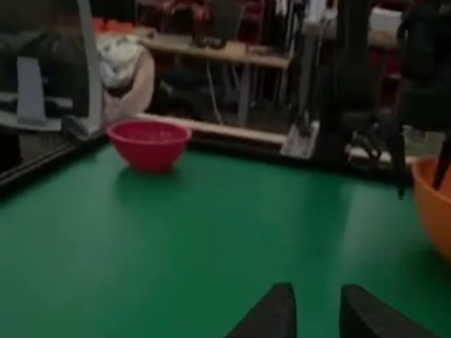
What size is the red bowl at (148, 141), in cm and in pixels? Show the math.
Physical span ≈ 9.4 cm
Edges: (115, 146), (185, 146)
Apparent span = 185 - 115 = 70 px
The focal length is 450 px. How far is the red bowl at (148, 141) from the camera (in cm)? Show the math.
Depth = focal length · physical span / apparent span = 450 · 9.4 / 70 = 60.4 cm
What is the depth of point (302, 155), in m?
0.73
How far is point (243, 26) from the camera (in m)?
2.94
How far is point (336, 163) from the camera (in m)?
0.71
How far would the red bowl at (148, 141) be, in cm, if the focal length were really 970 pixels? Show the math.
Depth = focal length · physical span / apparent span = 970 · 9.4 / 70 = 130.3 cm
